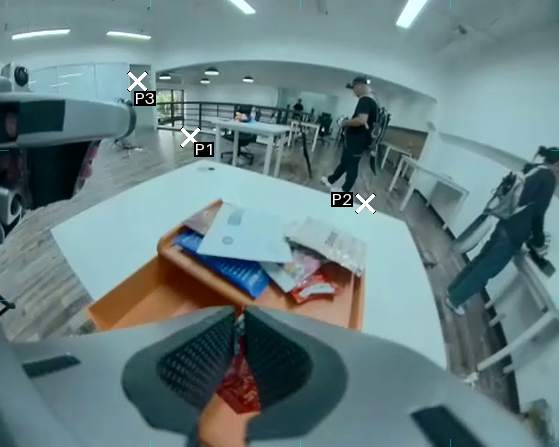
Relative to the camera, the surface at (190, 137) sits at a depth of 13.0 ft.
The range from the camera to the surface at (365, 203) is 8.2 ft.
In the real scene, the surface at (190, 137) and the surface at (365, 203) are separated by 14.0 ft, point to point.
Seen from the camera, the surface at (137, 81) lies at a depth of 10.5 ft.
